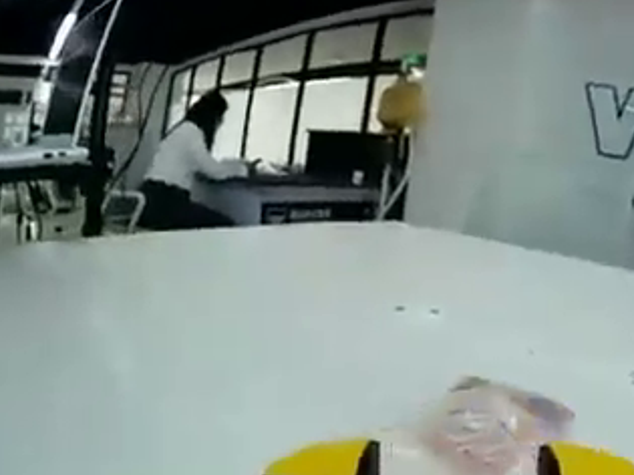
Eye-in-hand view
Q1. If I'm looking through this camera, how far away is the desk located at (298, 204) (m)? Format: JSON
A1. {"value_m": 2.45}

Q2. Check whether point (314, 23) lies at a greater depth than point (212, 411). Format: JSON
A2. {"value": true}

Q3. Which sits in front relative to the camera, point (574, 302) or point (622, 153)? Format: JSON
A3. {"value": "point (574, 302)"}

Q4. Let me know the depth of point (329, 83). Answer in m. Format: JSON
A4. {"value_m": 4.26}

Q5. Estimate the camera's range to point (371, 170). Answer in m. Format: JSON
A5. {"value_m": 2.76}

